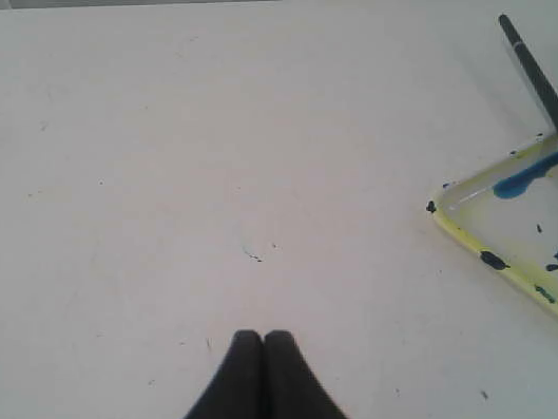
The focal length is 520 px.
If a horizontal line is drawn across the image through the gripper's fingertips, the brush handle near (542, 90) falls above it.
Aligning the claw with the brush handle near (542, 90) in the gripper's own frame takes 22.5 cm to the right and 3.0 cm up.
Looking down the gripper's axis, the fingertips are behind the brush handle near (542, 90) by 32.7 cm.
